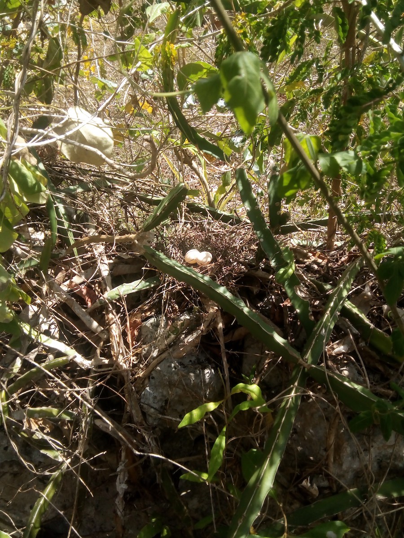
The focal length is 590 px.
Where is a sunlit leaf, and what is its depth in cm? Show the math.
Pixel: (243, 88)
Edge pixels: (239, 53), (249, 133)
Span in pixels = sqrt((249 - 239)^2 + (133 - 53)^2) = 81 px
Real span: about 9.0 cm
Distance = focal length * real span / span in pixels = 590 * 9.0 / 81 = 65.6 cm
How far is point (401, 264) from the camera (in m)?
0.94
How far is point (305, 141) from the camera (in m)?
0.79
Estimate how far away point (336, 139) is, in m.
0.89
